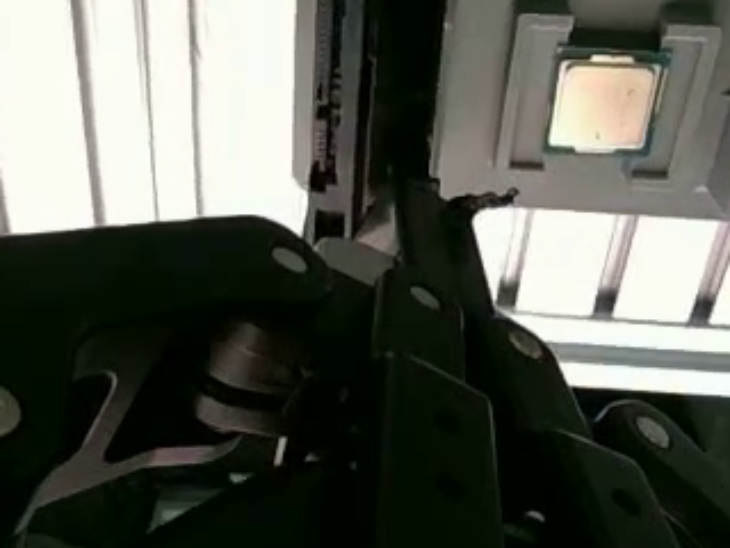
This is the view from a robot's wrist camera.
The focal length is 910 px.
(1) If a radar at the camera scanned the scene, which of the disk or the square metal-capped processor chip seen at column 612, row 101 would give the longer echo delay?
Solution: the square metal-capped processor chip
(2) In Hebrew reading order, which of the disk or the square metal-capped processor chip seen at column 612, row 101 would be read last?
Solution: the disk
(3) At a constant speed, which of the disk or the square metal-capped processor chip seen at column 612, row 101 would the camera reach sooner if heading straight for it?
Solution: the disk
